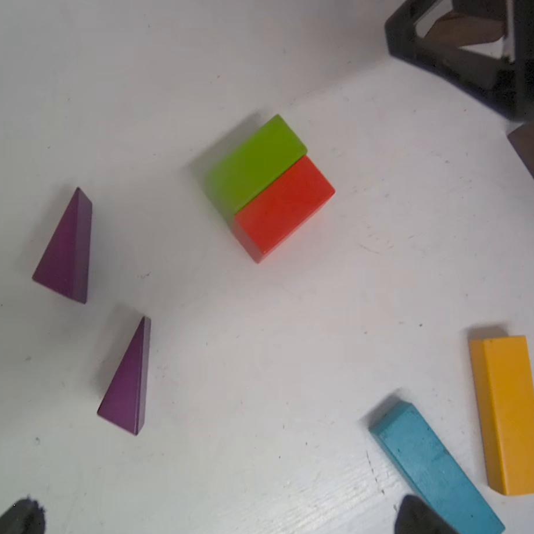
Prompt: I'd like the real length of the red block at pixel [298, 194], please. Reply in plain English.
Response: Judging from the image, the red block at pixel [298, 194] is about 6.3 centimetres long.

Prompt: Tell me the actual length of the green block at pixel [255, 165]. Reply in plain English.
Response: In the real world, the longest dimension of the green block at pixel [255, 165] is about 6.4 centimetres.

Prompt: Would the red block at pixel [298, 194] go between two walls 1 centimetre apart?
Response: no

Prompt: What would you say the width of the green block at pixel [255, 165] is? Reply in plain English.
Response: Measured across, the green block at pixel [255, 165] comes to 2.8 centimetres.

